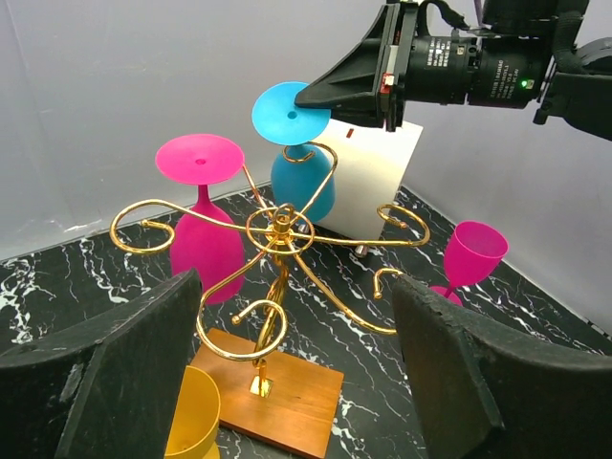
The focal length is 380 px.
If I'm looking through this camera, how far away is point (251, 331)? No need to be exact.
60cm

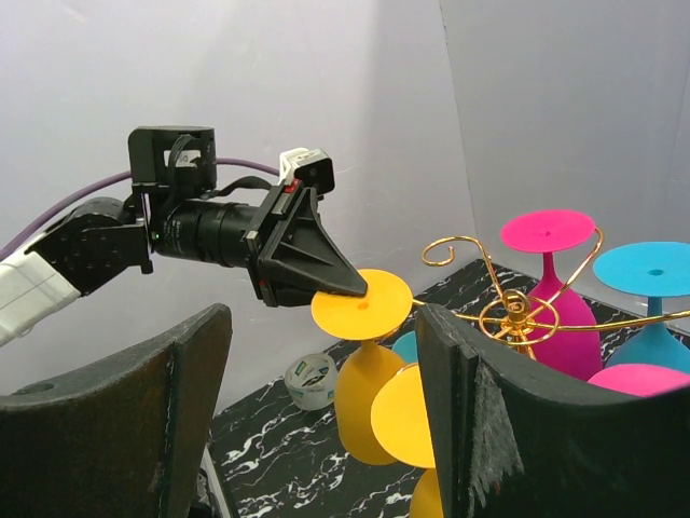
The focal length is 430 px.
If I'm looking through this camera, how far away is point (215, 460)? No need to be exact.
70cm

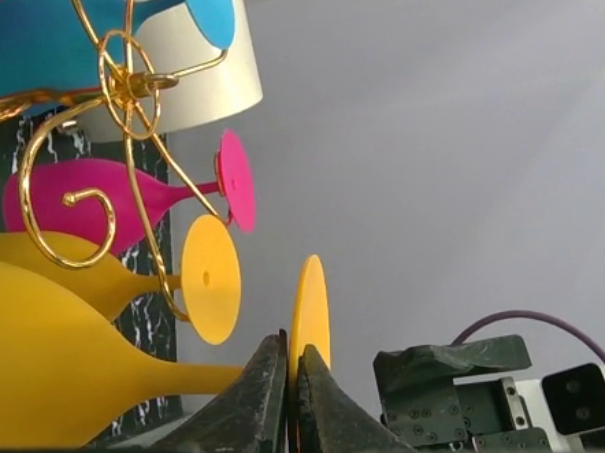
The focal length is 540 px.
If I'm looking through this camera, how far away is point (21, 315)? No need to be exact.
15cm

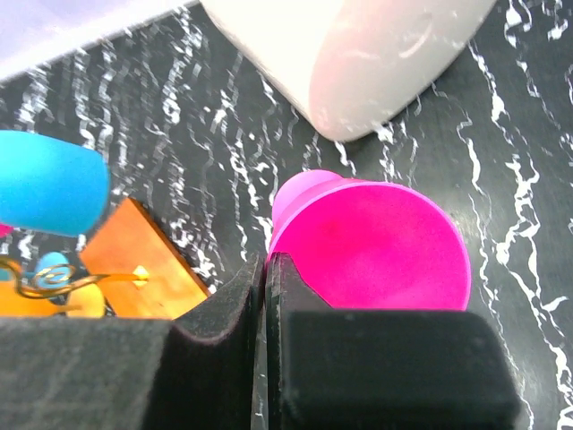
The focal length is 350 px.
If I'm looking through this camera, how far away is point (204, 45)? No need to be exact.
54cm

